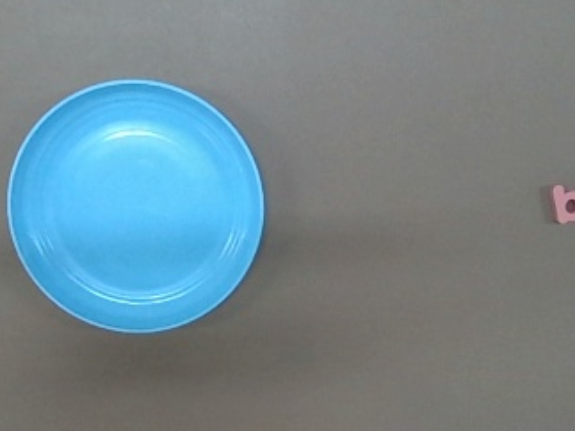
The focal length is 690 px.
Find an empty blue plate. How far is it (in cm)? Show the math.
Pixel: (136, 205)
Edges: (6, 206), (264, 206)
Size in pixels = 264 - 6 = 258 px
Physical size ≈ 19.8 cm
Distance from the camera = focal length × physical size / size in pixels = 690 × 19.8 / 258 = 53.0 cm
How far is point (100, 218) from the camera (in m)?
0.548
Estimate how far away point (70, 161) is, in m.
0.539
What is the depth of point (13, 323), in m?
0.573
